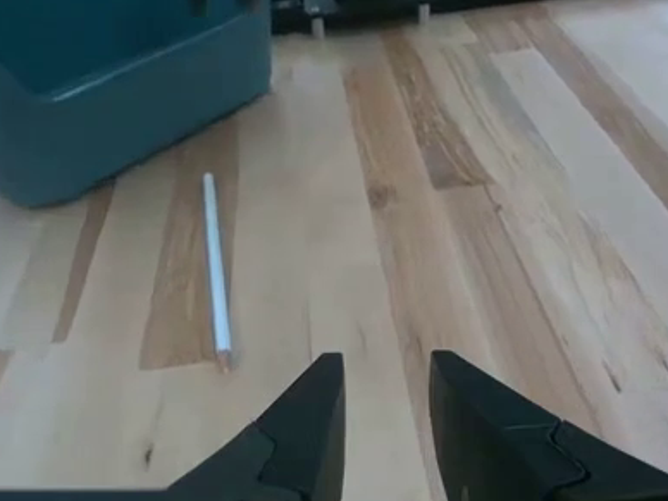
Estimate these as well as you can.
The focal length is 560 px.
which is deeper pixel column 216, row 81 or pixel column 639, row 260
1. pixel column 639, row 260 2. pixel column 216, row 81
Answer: 2. pixel column 216, row 81
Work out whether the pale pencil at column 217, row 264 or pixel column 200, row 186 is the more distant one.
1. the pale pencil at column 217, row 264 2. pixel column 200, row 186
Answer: 2. pixel column 200, row 186
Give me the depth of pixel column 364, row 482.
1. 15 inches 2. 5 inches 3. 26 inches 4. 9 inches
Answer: 4. 9 inches
